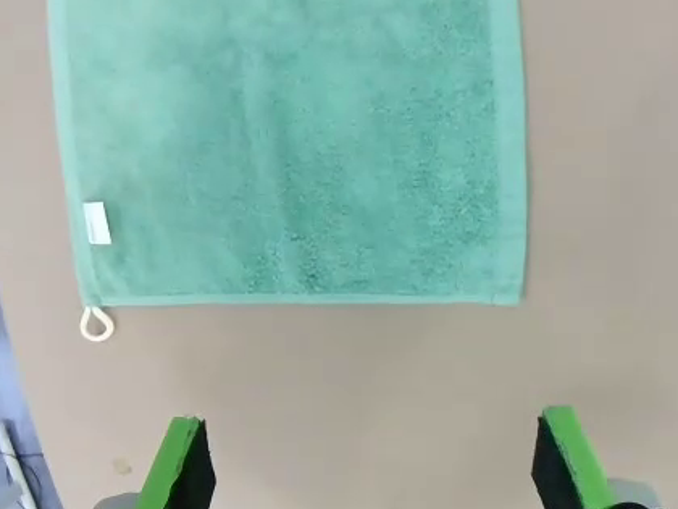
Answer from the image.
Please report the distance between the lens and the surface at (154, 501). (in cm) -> 10.3
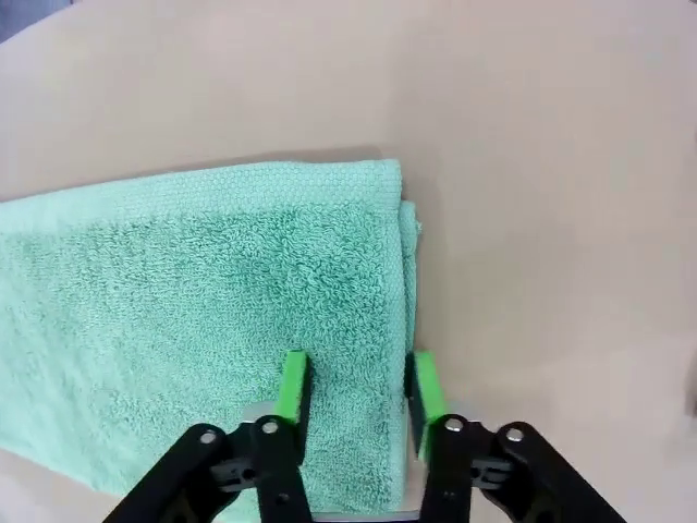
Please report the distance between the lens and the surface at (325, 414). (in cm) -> 14.7
